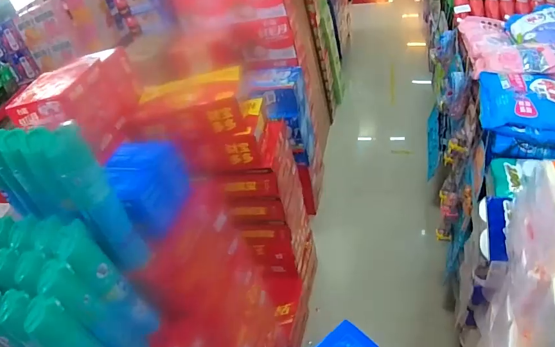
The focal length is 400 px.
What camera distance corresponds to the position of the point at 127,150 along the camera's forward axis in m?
0.729

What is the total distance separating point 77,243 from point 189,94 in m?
0.662

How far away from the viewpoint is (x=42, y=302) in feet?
1.426

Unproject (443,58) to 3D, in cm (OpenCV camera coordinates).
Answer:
(84.4, -57.8, 180.0)

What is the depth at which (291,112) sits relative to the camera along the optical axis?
5.834 feet

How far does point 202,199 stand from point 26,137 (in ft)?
1.221

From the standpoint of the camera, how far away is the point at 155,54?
1604mm

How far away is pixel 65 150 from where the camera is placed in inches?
20.16

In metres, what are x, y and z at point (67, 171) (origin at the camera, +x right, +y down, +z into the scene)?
(-0.303, -0.006, 0.515)

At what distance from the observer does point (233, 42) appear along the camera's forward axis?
163.9 centimetres

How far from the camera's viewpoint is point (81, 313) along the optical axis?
49.0 cm

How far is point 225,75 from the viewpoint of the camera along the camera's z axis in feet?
3.821

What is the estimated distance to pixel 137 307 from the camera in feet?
2.021

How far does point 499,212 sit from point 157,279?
2.636 feet

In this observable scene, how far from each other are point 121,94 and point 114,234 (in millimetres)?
620

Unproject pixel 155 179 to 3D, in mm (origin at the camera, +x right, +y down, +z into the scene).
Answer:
(-218, 11, 686)
